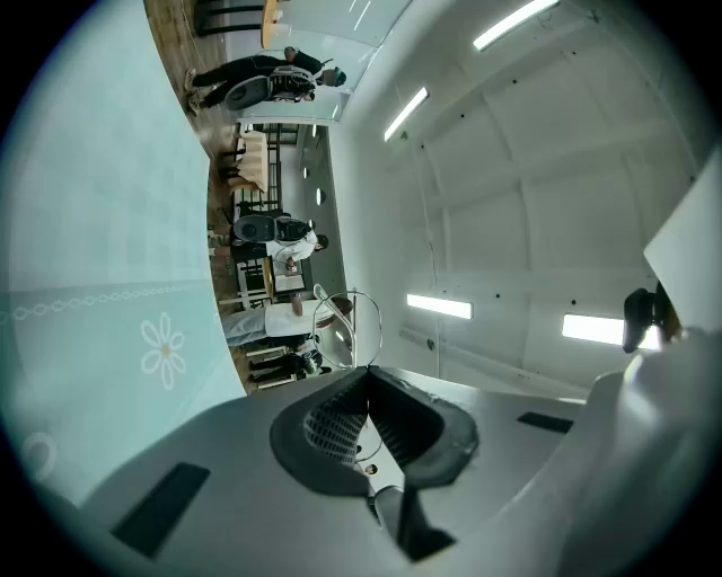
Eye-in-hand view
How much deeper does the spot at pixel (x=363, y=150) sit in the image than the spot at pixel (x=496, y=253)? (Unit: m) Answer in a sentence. Measured from the camera, the spot at pixel (x=363, y=150) sits behind the spot at pixel (x=496, y=253) by 1.61 m.
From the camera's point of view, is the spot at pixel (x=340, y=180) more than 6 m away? nope
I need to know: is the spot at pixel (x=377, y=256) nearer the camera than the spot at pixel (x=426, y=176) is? nope
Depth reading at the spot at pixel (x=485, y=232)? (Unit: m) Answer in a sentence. The z-distance from the camera to the spot at pixel (x=485, y=232) is 2.31 m.
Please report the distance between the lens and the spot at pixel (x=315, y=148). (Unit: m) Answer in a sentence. In camera coordinates, the spot at pixel (x=315, y=148) has a depth of 4.47 m.
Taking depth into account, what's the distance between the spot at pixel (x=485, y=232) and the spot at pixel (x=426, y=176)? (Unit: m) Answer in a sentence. Between the spot at pixel (x=485, y=232) and the spot at pixel (x=426, y=176), the distance is 1.78 m.
